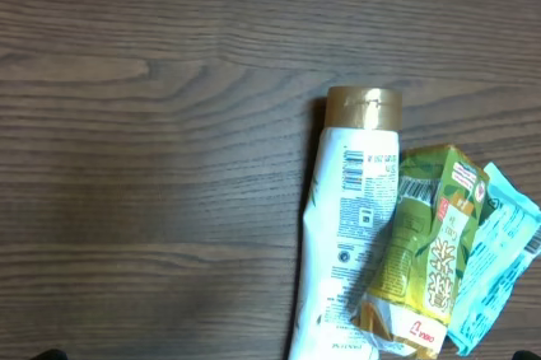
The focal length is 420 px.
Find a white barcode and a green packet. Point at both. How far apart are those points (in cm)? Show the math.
White barcode: at (354, 157), depth ≈ 25.7 cm
Green packet: at (409, 298), depth ≈ 24.2 cm
Difference in the image plane ≈ 9.0 cm
Depth difference = 25.7 - 24.2 = 1.5 cm
Total distance = √(difference in the image plane² + depth difference²) = √(9.0² + 1.5²) = 9.1 cm
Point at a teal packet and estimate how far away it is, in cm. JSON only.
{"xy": [518, 237], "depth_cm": 29.3}
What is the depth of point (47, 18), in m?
0.262
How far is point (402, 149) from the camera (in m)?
0.308
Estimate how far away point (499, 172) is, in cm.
30.3
